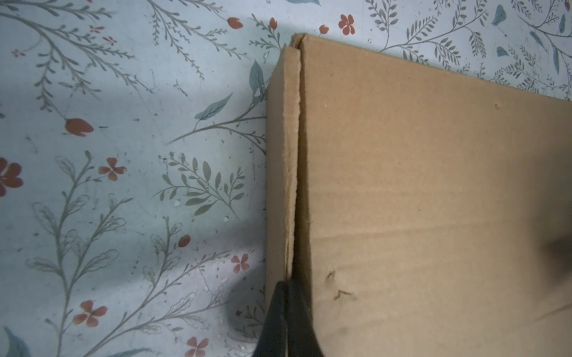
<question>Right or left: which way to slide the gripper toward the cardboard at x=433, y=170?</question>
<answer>right</answer>
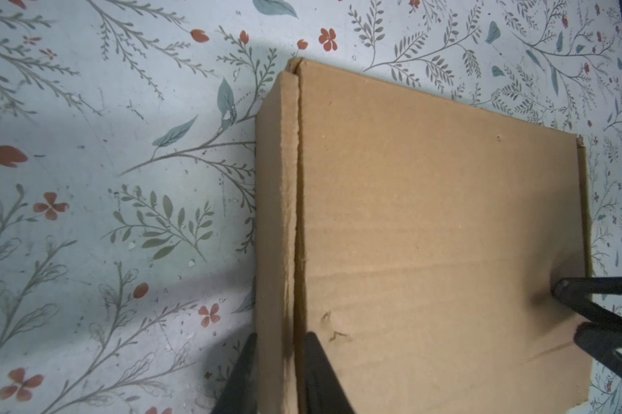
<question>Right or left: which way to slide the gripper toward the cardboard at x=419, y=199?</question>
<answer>right</answer>
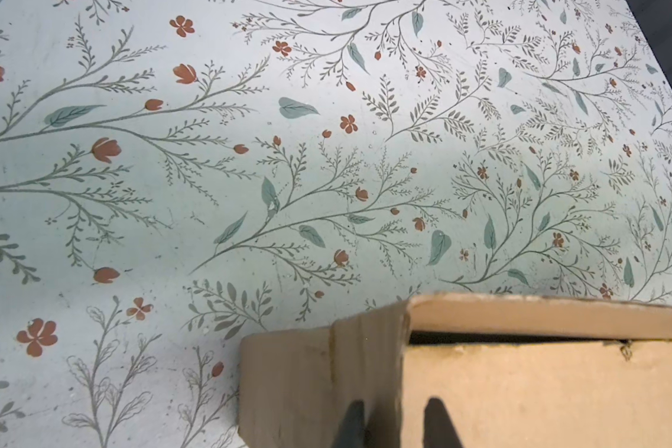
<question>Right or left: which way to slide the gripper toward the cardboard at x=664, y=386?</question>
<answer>right</answer>
